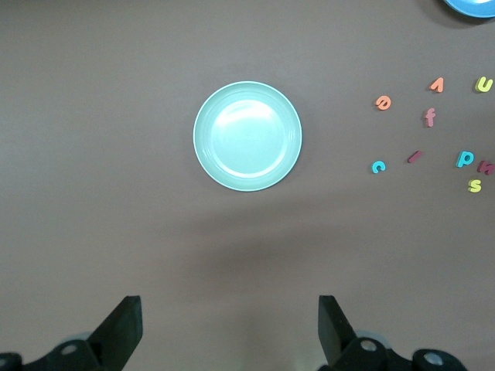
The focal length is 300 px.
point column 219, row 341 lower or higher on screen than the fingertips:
lower
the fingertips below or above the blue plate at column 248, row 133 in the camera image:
below
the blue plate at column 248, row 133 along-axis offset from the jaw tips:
41.2 cm
